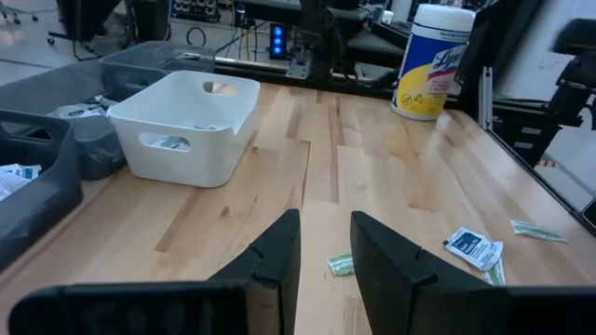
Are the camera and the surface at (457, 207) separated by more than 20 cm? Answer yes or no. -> Yes
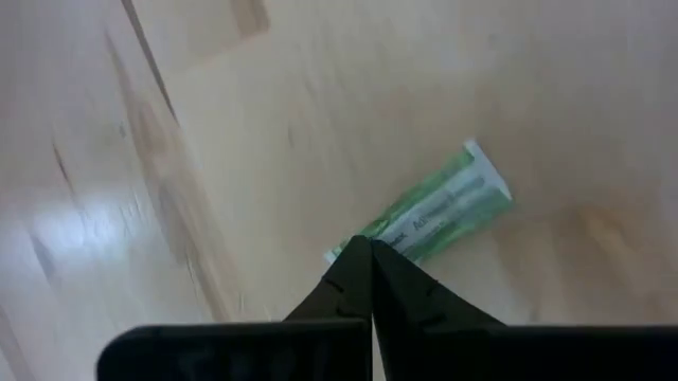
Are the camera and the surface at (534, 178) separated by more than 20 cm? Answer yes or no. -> No
